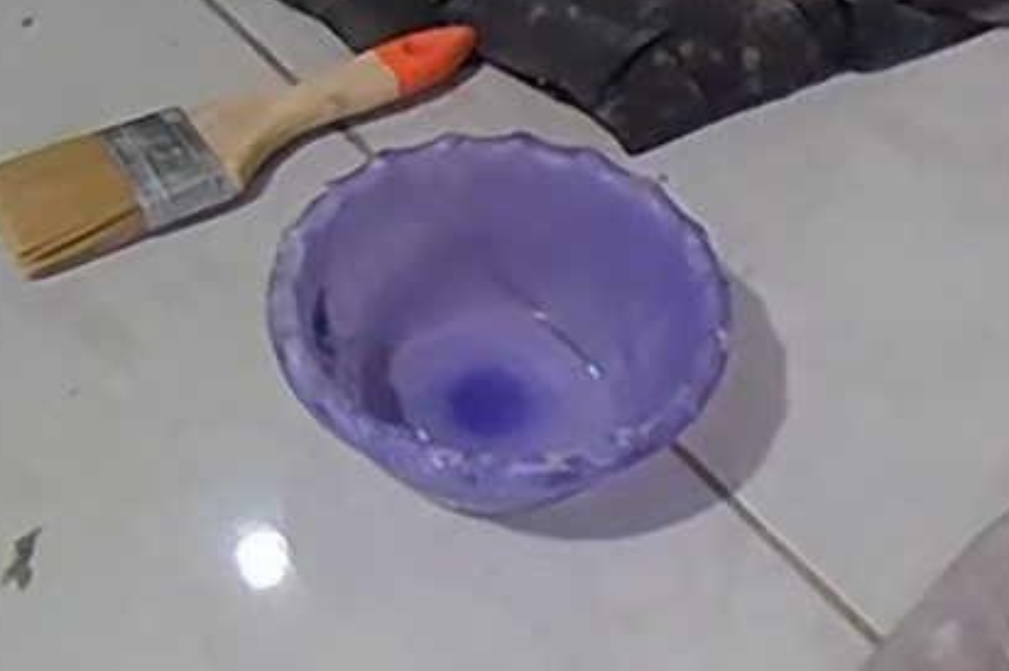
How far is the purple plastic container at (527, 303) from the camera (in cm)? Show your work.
Endpoints: (266, 323), (732, 323)
Physical size ≈ 13.8 cm
Size in the image = 732 - 266 = 466 px
Focal length ≈ 1590 px
Depth = focal length × physical size / size in the image = 1590 × 13.8 / 466 = 47.1 cm
